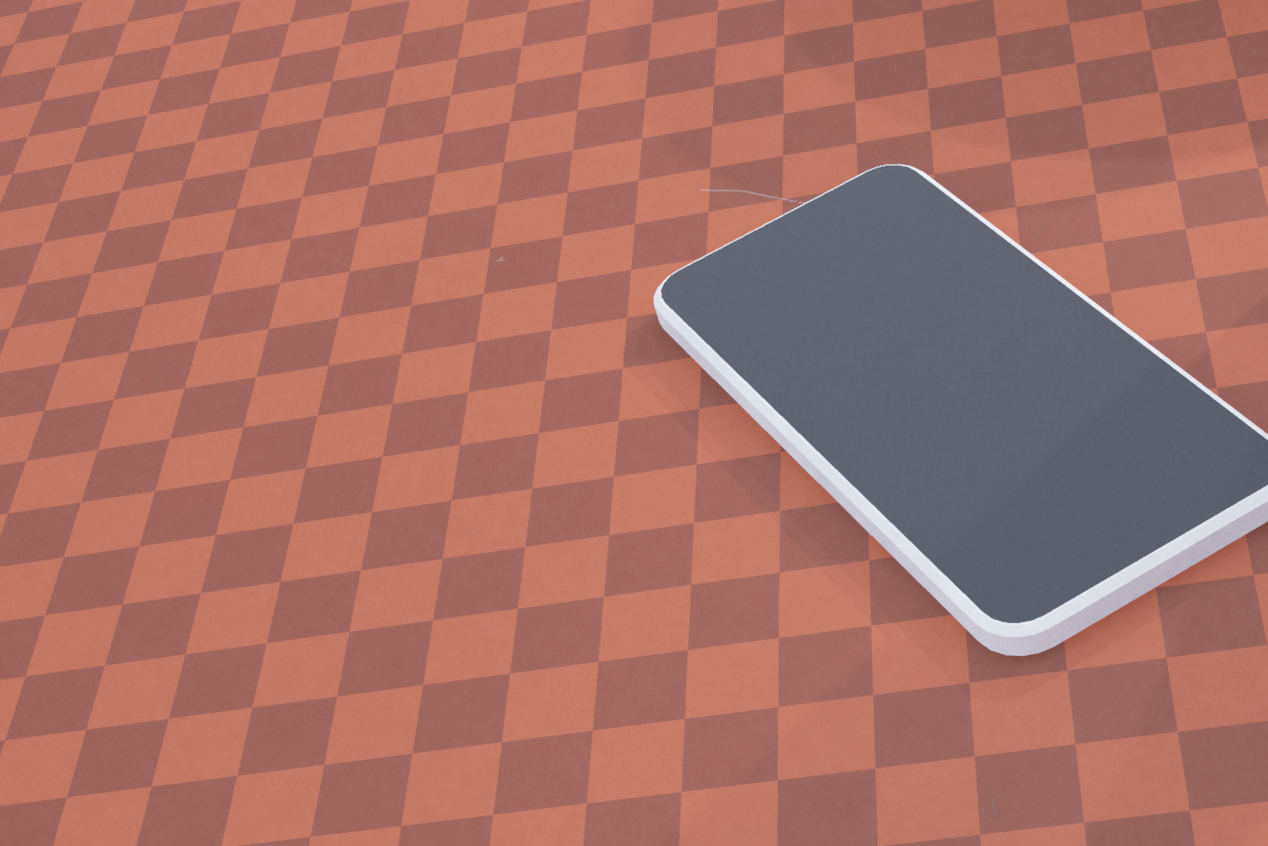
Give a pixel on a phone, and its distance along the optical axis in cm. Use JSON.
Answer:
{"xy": [970, 406], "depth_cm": 50.2}

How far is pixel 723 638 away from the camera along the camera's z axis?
0.482 m

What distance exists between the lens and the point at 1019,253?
536mm

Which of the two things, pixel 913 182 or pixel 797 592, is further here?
pixel 913 182

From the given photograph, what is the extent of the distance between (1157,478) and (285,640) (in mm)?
178

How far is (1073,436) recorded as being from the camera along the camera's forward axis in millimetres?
489

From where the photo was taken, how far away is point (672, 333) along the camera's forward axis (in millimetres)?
552

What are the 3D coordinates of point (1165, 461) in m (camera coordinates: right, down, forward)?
(0.102, 0.007, 0.477)

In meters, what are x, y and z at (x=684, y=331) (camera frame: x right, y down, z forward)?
(0.011, -0.020, 0.545)

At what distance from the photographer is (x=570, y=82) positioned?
0.647 m

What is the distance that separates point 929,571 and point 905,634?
0.013 metres

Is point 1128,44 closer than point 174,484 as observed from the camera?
No

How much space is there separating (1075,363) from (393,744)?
6.15 inches

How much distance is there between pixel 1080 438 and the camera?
0.488 meters

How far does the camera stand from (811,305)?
1.770 feet

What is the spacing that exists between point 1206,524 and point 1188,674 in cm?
3.1

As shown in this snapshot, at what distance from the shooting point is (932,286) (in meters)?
0.534

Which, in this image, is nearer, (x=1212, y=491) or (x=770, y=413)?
(x=1212, y=491)
